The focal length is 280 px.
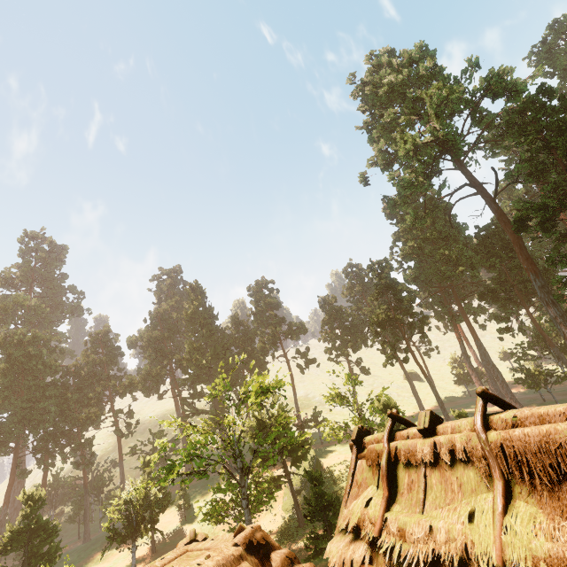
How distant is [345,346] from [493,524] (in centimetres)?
4900

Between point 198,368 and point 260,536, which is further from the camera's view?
point 198,368

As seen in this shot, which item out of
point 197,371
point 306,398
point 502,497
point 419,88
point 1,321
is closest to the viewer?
point 502,497

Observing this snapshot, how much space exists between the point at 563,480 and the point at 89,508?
53.5 m

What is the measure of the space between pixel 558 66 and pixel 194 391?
298 feet

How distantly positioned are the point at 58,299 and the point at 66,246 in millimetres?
13685

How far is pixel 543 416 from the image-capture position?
3.54 meters

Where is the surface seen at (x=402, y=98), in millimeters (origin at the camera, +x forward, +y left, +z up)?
(37125, -15604, 24189)

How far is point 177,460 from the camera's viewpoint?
16.7m

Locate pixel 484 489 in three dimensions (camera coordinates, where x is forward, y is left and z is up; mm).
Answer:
(3732, -2642, -2712)

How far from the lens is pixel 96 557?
1228 inches

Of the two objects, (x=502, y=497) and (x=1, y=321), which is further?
(x=1, y=321)

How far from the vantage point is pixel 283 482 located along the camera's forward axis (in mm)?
29484

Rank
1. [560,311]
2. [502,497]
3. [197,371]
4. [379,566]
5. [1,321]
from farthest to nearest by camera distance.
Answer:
[1,321] → [197,371] → [560,311] → [379,566] → [502,497]

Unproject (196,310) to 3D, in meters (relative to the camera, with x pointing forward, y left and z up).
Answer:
(52.47, 16.15, -5.00)

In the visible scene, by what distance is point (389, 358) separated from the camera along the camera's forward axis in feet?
123

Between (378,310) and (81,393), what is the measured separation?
156 feet

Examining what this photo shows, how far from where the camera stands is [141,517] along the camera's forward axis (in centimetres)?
2428

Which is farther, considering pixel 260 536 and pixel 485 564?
pixel 260 536

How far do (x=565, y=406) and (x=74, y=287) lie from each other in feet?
269

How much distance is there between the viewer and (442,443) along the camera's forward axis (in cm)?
447

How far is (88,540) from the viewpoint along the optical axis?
119ft

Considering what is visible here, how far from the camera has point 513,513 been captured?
3230 mm
